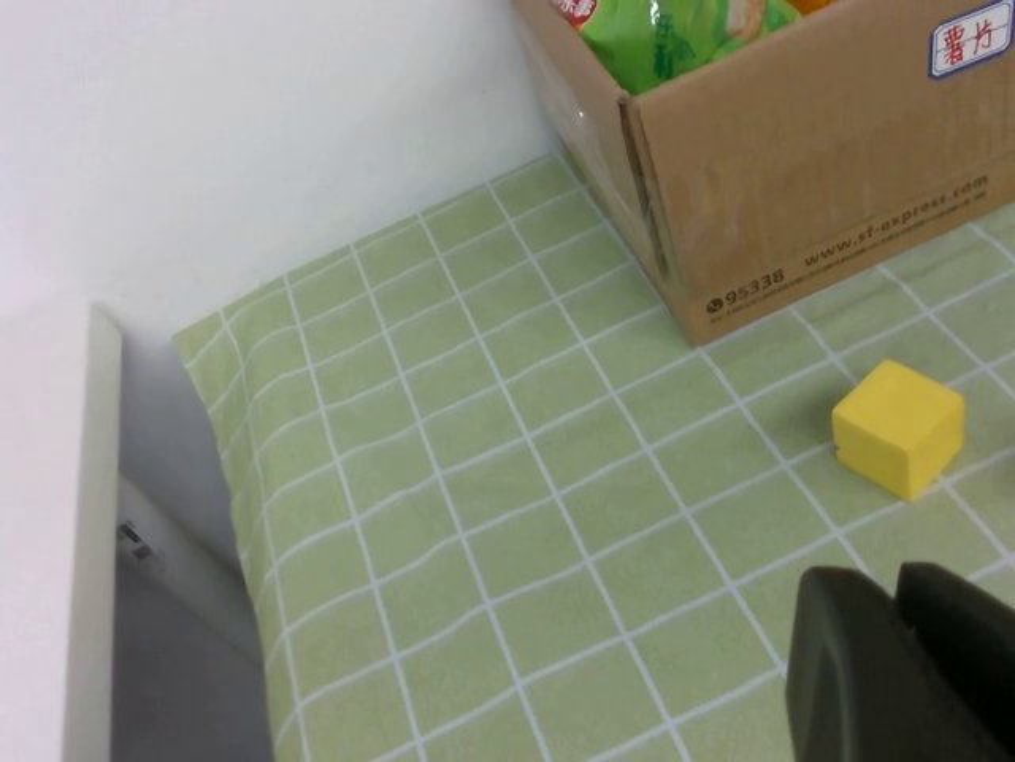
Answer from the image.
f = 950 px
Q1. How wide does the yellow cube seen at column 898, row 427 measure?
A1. 5.3 cm.

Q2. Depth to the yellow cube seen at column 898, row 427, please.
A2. 38.4 cm.

